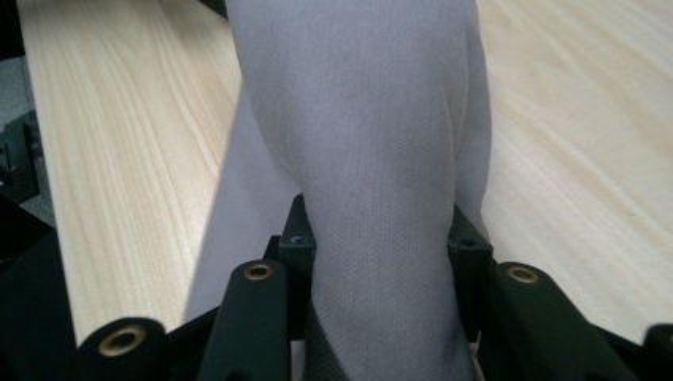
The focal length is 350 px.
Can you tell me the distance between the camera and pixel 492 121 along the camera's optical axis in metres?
0.16

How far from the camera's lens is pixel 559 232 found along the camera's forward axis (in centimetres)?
13.8

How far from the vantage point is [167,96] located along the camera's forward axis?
0.20 m

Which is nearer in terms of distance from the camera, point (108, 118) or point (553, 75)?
point (553, 75)

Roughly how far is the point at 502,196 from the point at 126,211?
0.18m

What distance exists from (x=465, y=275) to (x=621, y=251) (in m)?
0.10

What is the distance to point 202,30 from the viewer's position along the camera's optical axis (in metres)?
0.22

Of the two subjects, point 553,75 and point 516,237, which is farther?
point 553,75

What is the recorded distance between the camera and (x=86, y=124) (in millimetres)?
200

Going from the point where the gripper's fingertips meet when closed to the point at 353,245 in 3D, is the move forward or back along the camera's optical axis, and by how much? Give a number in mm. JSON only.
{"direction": "back", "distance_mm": 38}

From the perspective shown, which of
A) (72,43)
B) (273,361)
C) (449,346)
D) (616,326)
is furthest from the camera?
(72,43)

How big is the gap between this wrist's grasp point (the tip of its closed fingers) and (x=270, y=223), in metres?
0.06

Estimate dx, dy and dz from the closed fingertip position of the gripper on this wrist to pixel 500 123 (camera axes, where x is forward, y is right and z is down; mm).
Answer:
(50, 69, -41)

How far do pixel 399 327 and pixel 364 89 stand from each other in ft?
0.18

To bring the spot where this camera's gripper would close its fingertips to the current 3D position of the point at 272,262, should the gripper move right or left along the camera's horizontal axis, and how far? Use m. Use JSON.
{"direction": "left", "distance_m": 0.023}

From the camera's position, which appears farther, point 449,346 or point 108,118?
point 108,118

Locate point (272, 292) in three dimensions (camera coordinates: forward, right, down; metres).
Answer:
(0.066, -0.012, 0.019)

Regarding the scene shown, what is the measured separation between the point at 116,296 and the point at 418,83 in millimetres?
156

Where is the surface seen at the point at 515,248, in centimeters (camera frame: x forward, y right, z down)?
(13.8, 7.2, 2.3)

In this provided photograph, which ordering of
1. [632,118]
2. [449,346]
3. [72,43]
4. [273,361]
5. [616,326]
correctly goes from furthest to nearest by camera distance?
[72,43] → [632,118] → [616,326] → [449,346] → [273,361]

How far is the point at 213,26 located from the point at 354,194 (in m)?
0.20

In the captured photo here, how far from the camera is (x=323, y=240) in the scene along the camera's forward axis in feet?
0.25

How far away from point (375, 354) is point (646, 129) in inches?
6.50

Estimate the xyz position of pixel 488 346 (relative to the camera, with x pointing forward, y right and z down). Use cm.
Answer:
(7.1, 3.2, 3.2)

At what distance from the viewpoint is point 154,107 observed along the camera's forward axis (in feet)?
0.65

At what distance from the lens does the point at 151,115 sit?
0.20 meters

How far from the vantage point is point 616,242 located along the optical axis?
5.27 inches
